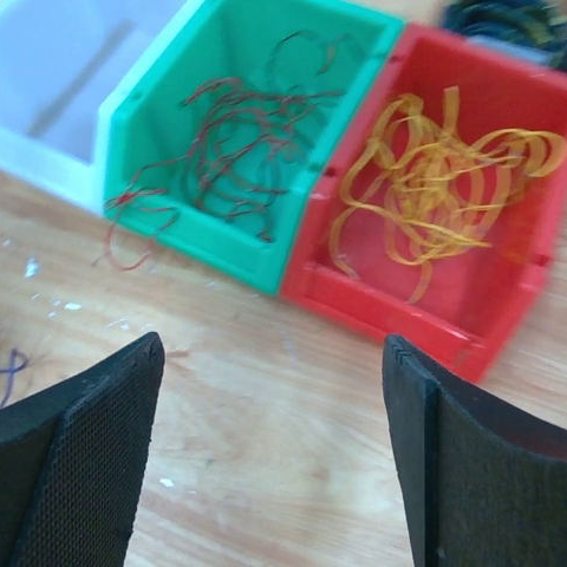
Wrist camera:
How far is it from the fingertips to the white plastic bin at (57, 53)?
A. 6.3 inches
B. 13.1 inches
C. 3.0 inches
B
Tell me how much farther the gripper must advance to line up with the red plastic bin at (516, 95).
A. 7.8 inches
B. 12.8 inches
A
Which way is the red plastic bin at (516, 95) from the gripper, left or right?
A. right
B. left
A
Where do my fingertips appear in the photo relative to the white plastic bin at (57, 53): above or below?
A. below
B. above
A
